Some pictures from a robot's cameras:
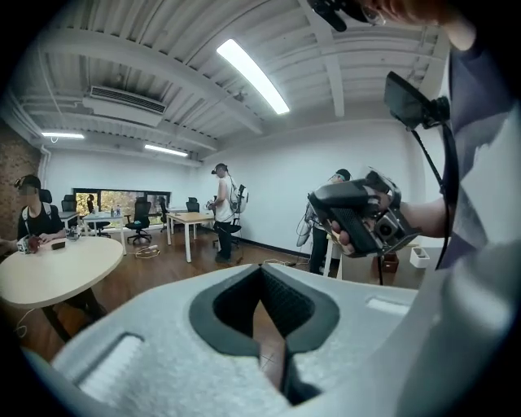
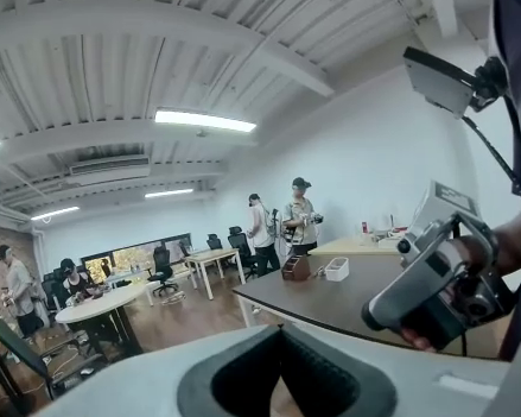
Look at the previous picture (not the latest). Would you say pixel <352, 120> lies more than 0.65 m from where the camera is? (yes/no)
Yes
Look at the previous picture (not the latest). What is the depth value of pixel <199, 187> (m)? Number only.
4.20
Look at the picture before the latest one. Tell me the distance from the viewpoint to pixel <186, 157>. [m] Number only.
3.98
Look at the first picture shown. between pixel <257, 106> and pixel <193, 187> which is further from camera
pixel <193, 187>
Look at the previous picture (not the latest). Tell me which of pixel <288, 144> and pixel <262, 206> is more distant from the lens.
pixel <262, 206>
